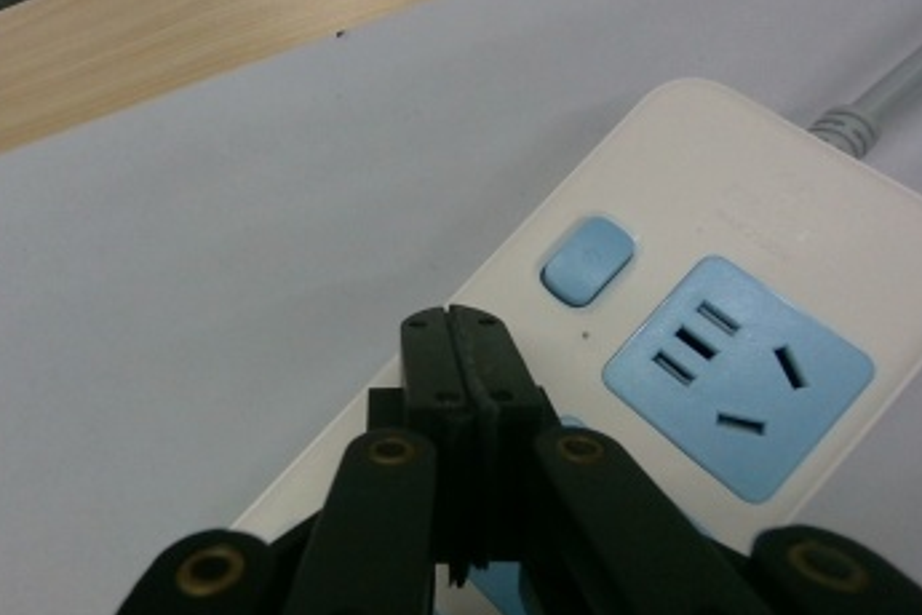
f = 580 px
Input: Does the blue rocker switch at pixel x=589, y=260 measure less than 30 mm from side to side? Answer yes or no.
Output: yes
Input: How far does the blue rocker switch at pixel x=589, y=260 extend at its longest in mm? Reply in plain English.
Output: End to end, the blue rocker switch at pixel x=589, y=260 spans about 19 mm.
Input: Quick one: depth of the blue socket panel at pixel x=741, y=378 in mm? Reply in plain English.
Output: The range from the camera to the blue socket panel at pixel x=741, y=378 is 103 mm.
